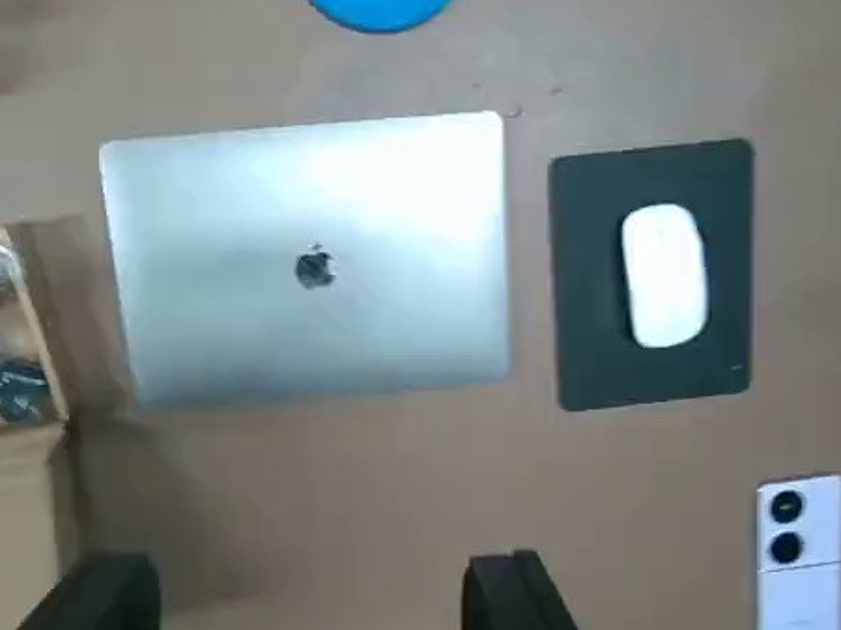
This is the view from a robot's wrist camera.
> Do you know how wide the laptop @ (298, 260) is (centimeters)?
Roughly 20.8 cm.
